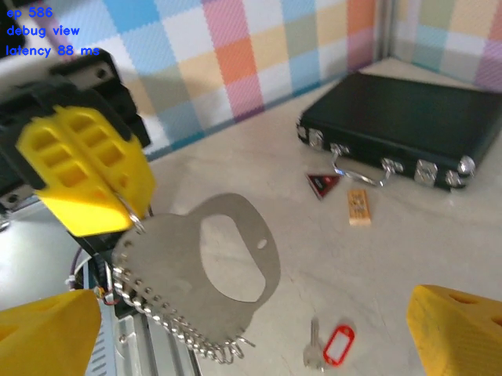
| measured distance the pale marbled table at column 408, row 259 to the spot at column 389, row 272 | 3.4 centimetres |
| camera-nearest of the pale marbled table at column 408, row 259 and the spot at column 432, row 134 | The pale marbled table at column 408, row 259 |
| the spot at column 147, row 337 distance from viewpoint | 40.3 centimetres |
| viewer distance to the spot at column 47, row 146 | 14.1 centimetres |
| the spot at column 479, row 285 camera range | 35.8 centimetres |
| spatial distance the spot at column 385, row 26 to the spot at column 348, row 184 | 54.8 centimetres |
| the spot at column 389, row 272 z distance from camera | 39.2 centimetres |
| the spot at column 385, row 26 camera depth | 80.7 centimetres |
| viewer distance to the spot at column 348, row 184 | 51.9 centimetres |
